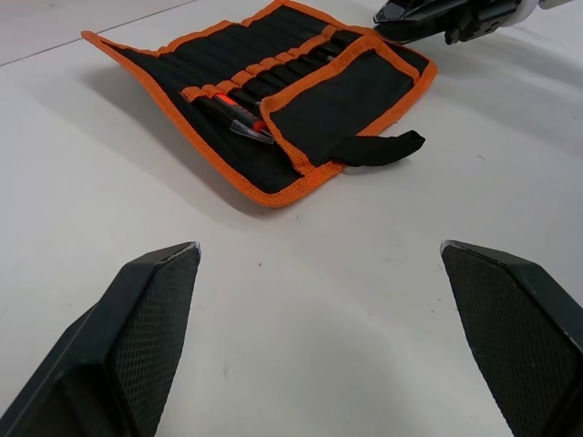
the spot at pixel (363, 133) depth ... 0.222 m
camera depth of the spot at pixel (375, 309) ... 0.145 m
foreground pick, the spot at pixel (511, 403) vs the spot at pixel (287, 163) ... The spot at pixel (511, 403)
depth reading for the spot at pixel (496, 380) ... 0.076 m
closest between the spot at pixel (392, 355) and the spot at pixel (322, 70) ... The spot at pixel (392, 355)
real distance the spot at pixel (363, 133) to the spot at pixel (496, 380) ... 0.169 m
